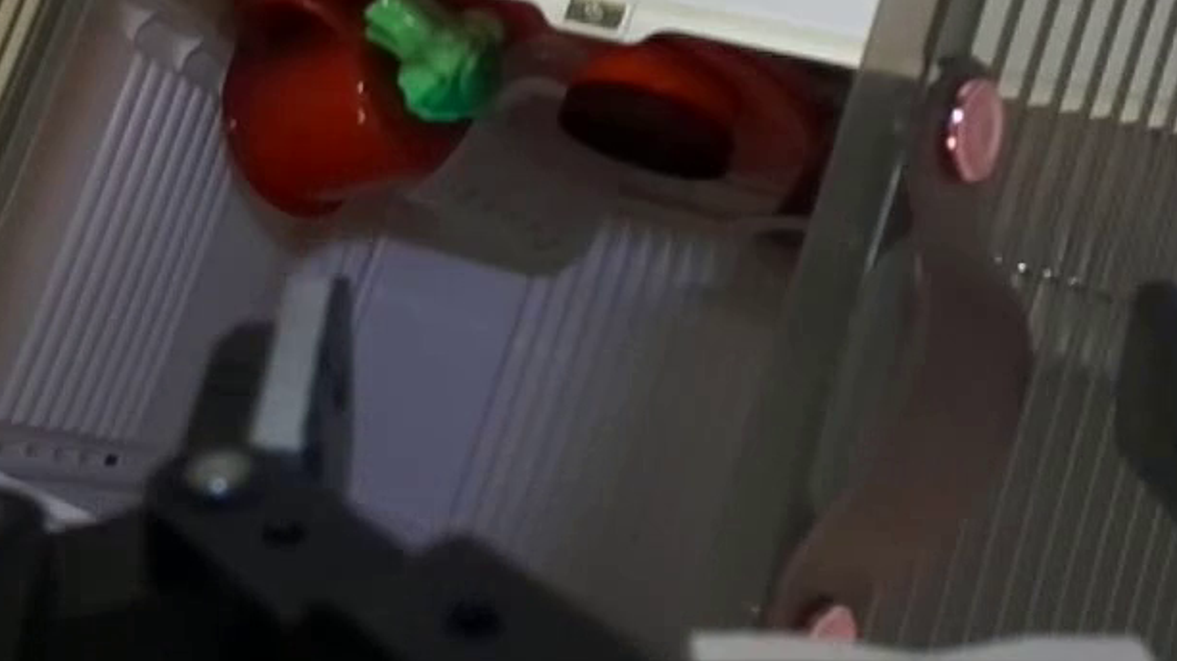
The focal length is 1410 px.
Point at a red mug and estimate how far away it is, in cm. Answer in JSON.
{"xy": [323, 133], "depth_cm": 62.3}
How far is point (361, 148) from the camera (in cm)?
61.9
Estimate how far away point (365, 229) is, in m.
0.74
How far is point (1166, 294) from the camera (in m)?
0.15
